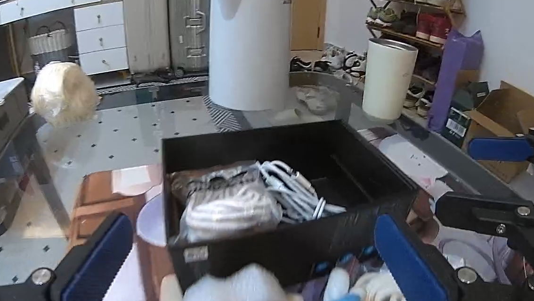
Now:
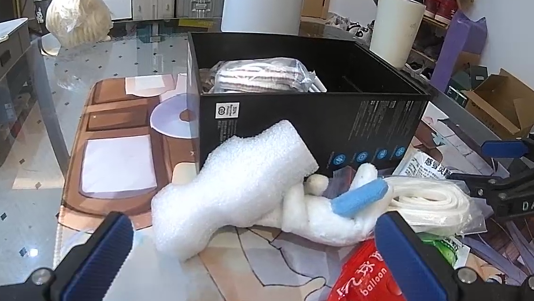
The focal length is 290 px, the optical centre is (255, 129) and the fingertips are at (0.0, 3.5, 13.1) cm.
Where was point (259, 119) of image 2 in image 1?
[231, 255]
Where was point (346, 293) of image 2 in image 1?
out of view
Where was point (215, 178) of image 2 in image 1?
out of view
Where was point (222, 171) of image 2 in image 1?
out of view
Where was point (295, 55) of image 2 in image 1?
[275, 153]
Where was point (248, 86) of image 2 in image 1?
[215, 229]
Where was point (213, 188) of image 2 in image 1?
out of view
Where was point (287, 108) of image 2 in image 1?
[259, 242]
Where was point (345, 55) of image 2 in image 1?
[332, 140]
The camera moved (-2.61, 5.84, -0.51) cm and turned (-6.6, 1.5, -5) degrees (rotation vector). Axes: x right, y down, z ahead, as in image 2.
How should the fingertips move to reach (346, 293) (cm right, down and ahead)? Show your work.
Match in image 1: out of view, so can't triangulate
Estimated depth: about 12.0 cm
Right of the camera: about 4.4 cm
Down from the camera: about 8.0 cm
Offset = (right, down, depth) - fingertips = (4.4, 8.0, 12.0) - (0.0, 3.5, 13.1) = (4.4, 4.5, -1.1) cm
Between the fingers? no
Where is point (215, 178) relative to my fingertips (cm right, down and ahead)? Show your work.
Match in image 1: out of view, so can't triangulate
Estimated depth: about 14.1 cm
Right of the camera = (x - centre x) * depth / focal length = (215 - 255) * 14.1 / 290 = -1.9 cm
Down from the camera = (y - centre y) * depth / focal length = (178 - 129) * 14.1 / 290 = 2.4 cm
Offset = (right, down, depth) - fingertips = (-1.9, 2.4, 14.1) - (0.0, 3.5, 13.1) = (-1.9, -1.1, 1.0) cm
Between the fingers? maybe
